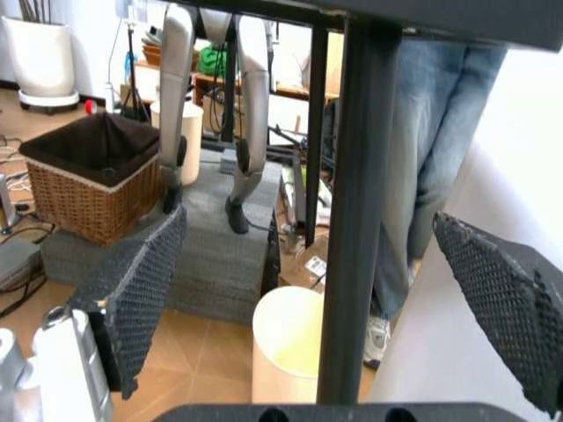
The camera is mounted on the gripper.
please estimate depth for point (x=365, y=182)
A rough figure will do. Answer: 10 inches
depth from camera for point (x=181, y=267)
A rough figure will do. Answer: 39 inches
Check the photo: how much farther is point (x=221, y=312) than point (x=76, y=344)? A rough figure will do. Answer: 37 inches
